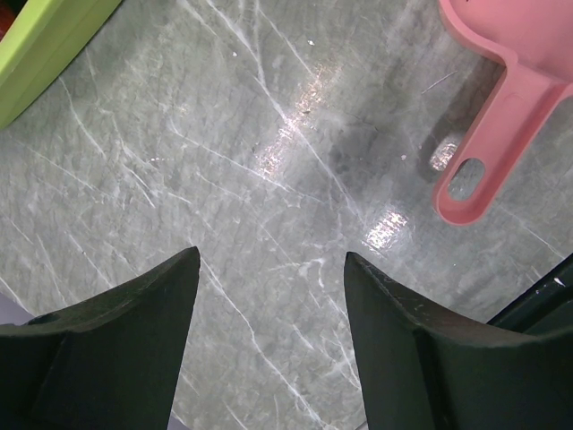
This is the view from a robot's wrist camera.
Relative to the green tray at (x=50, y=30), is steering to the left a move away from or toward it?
toward
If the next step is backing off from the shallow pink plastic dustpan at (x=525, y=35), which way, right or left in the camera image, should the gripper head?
left
